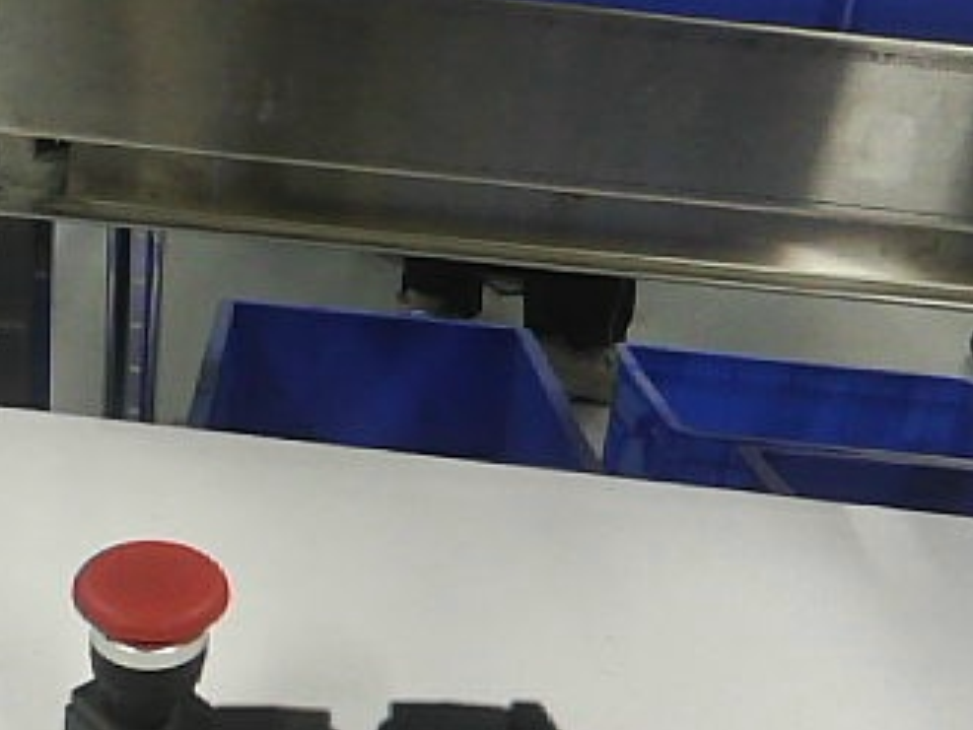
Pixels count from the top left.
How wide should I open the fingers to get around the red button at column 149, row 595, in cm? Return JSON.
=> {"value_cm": 3.7}
